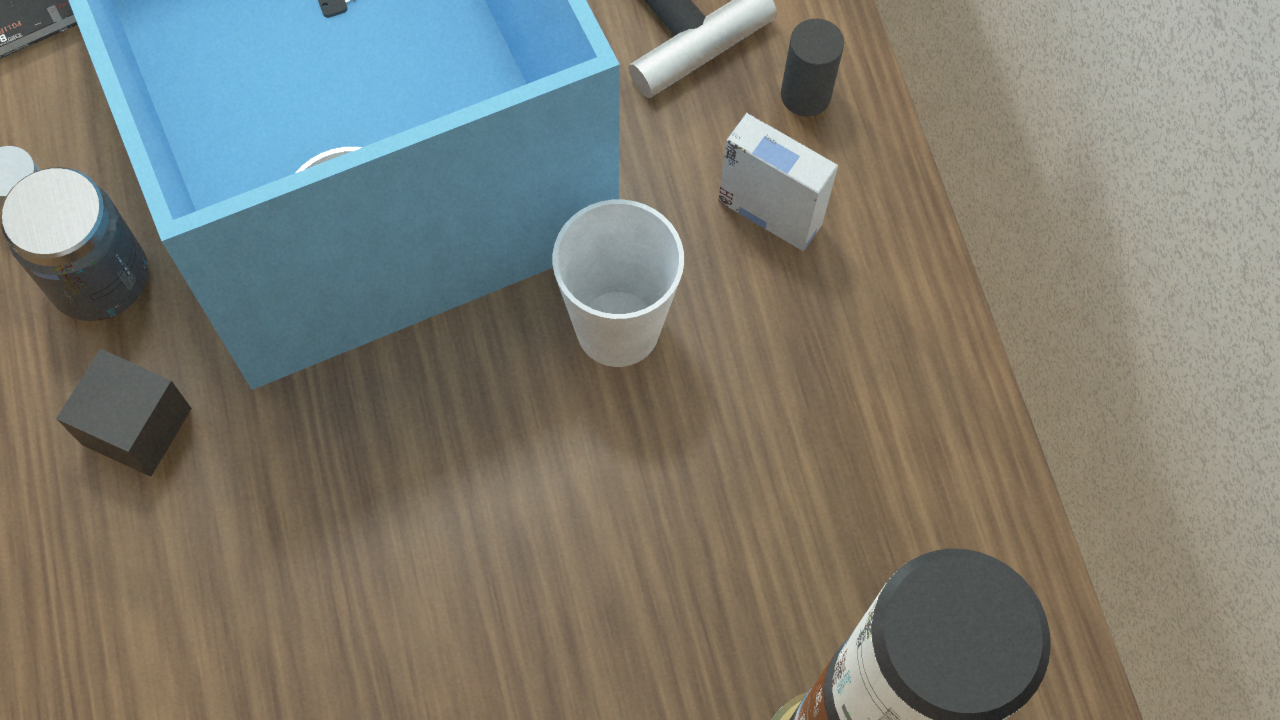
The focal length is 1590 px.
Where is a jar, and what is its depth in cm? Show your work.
Pixel: (74, 243)
Opposite edges: (23, 179), (127, 307)
Size in the image = sqrt((127 - 23)**2 + (307 - 179)**2) = 165 px
Actual size ~ 10.7 cm
Depth = focal length * actual size / size in the image = 1590 * 10.7 / 165 = 103.1 cm
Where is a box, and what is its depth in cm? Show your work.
Pixel: (776, 181)
Opposite edges: (725, 152), (825, 211)
Size in the image = sqrt((825 - 725)**2 + (211 - 152)**2) = 116 px
Actual size ~ 7.5 cm
Depth = focal length * actual size / size in the image = 1590 * 7.5 / 116 = 102.8 cm
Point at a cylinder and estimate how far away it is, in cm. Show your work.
Pixel: (811, 67)
Opposite edges: (786, 61), (836, 73)
Size in the image = sqrt((836 - 786)**2 + (73 - 61)**2) = 51 px
Actual size ~ 3.5 cm
Depth = focal length * actual size / size in the image = 1590 * 3.5 / 51 = 109.1 cm
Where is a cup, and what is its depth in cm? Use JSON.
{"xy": [618, 278], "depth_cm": 103.6}
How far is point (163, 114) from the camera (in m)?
1.096
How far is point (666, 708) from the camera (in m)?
0.955
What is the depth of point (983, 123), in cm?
140.9
